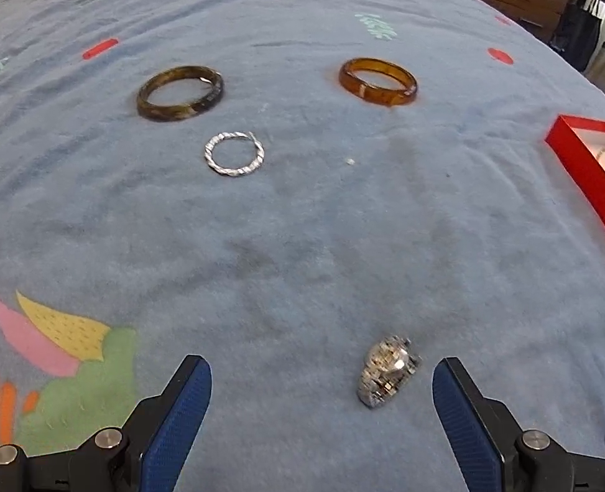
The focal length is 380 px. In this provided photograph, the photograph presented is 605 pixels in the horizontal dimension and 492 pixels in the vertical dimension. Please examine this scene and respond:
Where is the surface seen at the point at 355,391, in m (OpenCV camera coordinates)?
(0.027, 0.073, 0.182)

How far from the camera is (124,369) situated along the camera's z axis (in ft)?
0.561

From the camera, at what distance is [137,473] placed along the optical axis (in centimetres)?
6.3

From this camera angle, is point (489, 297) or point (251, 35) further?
point (251, 35)

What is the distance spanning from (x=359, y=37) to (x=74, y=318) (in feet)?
1.393

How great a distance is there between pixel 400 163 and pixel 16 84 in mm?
405

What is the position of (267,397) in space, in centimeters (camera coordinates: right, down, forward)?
(-1.7, 7.3, 17.5)

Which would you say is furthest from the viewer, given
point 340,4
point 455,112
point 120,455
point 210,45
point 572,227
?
point 340,4

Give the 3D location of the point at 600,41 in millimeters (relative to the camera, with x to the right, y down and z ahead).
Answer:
(1483, -1068, 1288)

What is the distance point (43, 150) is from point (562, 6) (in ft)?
7.166

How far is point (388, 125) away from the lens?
30.0 centimetres

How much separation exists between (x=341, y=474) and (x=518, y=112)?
1.323ft

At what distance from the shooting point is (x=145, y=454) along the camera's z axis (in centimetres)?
6.8

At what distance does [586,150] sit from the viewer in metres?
0.291

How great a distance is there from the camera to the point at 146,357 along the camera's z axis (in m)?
0.177

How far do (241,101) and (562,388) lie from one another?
0.316 m

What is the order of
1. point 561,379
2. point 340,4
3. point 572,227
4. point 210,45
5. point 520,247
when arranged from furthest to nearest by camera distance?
point 340,4 → point 210,45 → point 572,227 → point 520,247 → point 561,379

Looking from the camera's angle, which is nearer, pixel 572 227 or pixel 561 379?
pixel 561 379

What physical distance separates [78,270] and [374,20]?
1.619 feet

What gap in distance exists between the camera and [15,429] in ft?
0.461

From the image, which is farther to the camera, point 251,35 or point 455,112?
point 251,35

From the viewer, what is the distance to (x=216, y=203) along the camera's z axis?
0.236 meters

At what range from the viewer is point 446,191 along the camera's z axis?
0.859 ft
